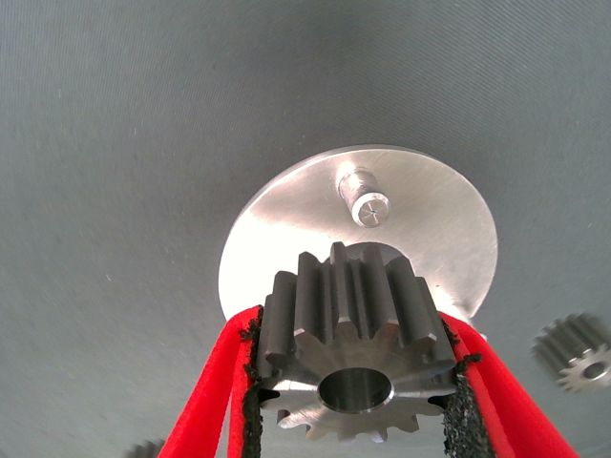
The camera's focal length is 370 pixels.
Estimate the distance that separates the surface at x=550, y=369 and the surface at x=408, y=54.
0.200 m
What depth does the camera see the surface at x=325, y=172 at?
0.146 m
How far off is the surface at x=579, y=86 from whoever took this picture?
0.145 m
